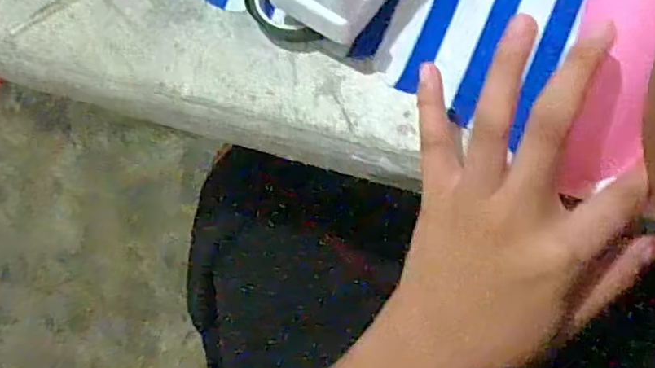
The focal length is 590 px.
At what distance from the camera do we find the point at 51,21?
0.371 meters

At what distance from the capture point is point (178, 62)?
0.345 metres

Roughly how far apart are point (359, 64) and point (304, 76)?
0.031m

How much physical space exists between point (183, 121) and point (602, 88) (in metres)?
0.226

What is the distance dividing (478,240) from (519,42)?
8.6 centimetres

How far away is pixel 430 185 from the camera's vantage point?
27.0 centimetres

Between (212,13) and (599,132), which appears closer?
(599,132)

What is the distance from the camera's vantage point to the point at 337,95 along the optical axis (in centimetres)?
31.7

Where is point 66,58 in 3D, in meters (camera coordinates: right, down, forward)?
(-0.143, -0.072, 0.366)

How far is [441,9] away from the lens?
307 mm

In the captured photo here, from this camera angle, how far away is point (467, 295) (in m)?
0.252

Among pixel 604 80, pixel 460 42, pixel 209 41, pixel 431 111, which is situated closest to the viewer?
pixel 604 80

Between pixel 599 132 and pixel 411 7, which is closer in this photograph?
pixel 599 132

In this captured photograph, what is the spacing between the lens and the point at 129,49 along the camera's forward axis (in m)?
0.355

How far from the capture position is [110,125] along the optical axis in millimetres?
364

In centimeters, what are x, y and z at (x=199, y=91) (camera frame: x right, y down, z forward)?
(-6.7, -5.1, 34.0)

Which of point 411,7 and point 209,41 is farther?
point 209,41

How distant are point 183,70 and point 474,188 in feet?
0.593

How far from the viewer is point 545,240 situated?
0.762 ft

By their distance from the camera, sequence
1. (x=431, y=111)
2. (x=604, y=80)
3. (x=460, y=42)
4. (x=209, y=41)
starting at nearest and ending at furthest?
(x=604, y=80), (x=431, y=111), (x=460, y=42), (x=209, y=41)

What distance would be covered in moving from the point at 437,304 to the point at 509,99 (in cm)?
9.7

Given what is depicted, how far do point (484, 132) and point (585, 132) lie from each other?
0.139 feet

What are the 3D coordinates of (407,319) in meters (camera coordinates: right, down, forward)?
(0.038, 0.062, 0.274)
